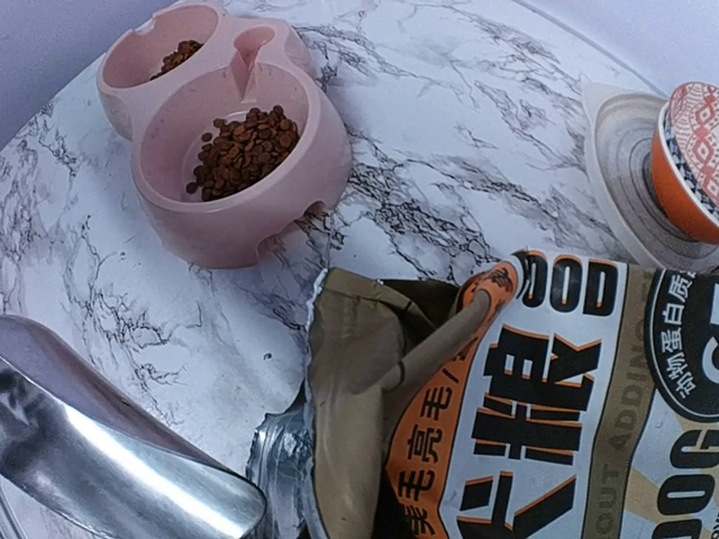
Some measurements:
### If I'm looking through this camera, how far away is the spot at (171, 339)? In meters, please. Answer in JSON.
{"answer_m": 0.24}

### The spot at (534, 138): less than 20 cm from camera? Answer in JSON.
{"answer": false}

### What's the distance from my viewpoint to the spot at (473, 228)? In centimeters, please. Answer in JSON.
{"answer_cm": 25}

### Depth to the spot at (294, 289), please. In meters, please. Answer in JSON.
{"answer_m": 0.24}

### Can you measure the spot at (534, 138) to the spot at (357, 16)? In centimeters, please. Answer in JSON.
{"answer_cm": 22}

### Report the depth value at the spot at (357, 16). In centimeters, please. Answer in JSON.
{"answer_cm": 34}

